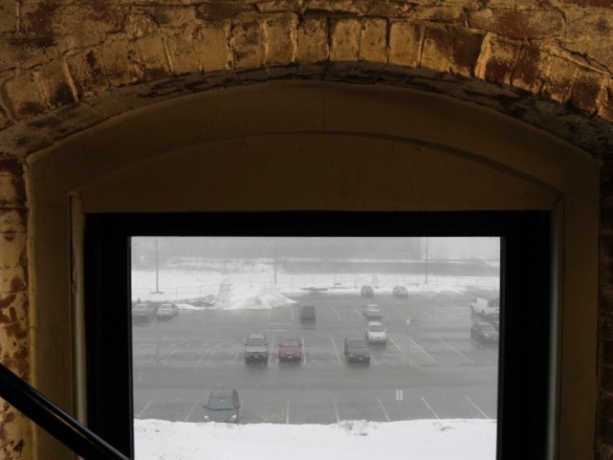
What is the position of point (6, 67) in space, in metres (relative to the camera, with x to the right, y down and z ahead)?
(-0.70, -0.38, 1.31)

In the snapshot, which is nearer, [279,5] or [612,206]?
[279,5]

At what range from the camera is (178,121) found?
5.30ft

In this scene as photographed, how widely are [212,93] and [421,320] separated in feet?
3.25

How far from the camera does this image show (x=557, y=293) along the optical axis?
1663mm

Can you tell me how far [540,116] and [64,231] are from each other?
1377 millimetres

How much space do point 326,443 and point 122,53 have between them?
53.1 inches

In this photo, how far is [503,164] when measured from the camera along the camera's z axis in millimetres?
1642

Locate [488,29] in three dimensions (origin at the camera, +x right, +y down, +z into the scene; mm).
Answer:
(433, -478, 1325)

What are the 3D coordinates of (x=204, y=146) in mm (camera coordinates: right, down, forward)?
(-301, -244, 1643)

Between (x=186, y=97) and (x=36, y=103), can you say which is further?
(x=186, y=97)

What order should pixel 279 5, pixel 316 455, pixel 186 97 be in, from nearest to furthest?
pixel 279 5 → pixel 186 97 → pixel 316 455

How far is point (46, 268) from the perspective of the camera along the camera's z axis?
1.62 meters

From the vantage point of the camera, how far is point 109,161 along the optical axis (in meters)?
1.62

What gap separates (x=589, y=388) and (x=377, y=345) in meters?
0.65

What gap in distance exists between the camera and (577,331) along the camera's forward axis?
5.42ft

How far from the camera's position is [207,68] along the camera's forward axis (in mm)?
1311

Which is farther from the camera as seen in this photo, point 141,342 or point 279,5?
point 141,342

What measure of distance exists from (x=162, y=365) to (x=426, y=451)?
36.5 inches

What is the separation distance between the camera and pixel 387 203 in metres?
1.67

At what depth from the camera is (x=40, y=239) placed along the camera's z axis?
63.7 inches

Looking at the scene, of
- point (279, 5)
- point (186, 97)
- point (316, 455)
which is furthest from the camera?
point (316, 455)

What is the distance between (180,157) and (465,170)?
850 millimetres
